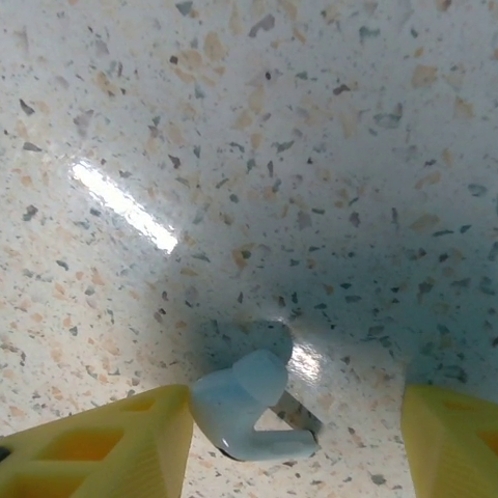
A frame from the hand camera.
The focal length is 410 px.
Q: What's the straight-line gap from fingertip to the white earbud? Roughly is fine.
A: 18mm
